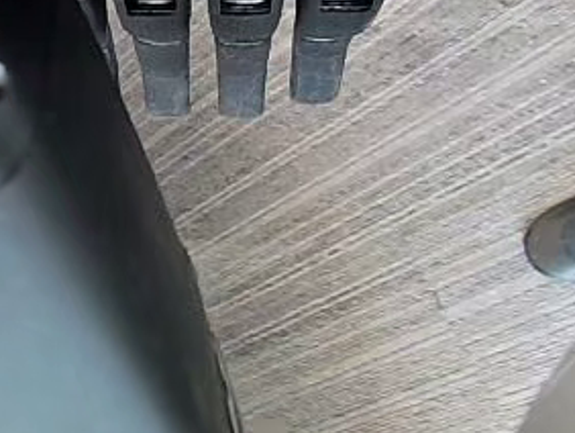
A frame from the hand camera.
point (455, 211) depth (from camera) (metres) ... 0.620
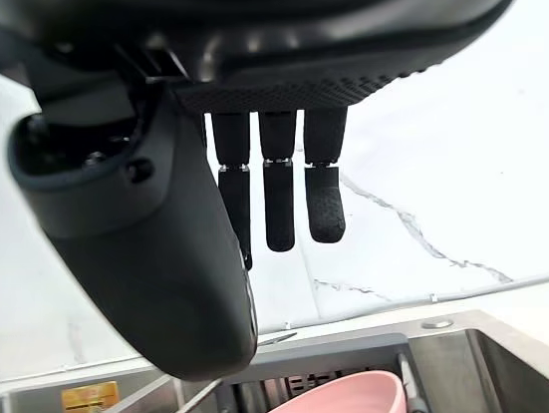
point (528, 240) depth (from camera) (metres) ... 0.398
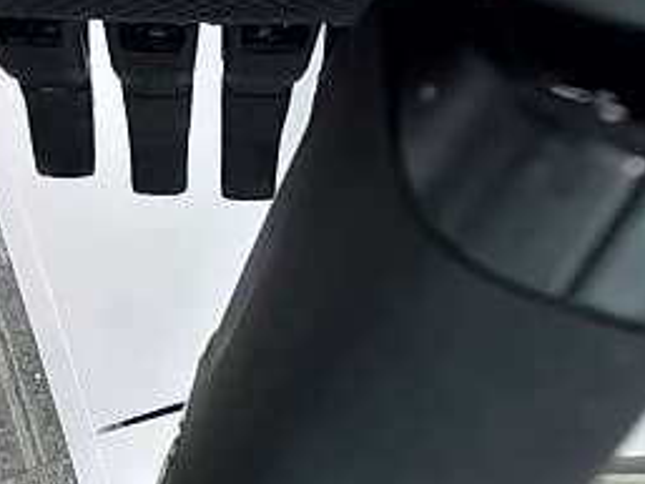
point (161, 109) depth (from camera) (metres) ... 0.131
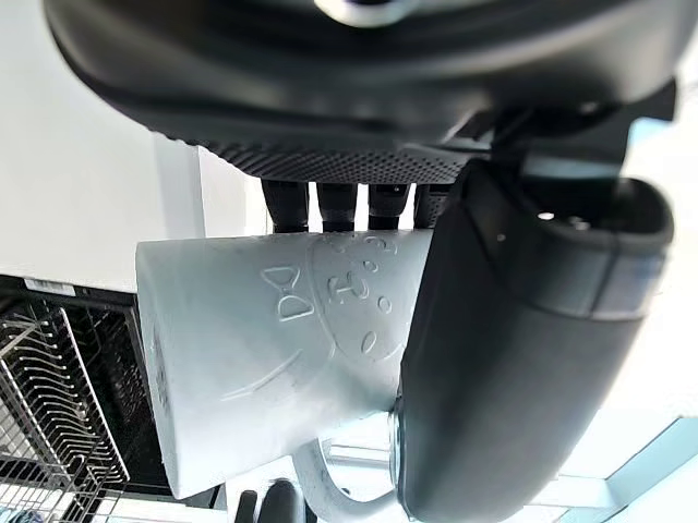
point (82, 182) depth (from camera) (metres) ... 0.343
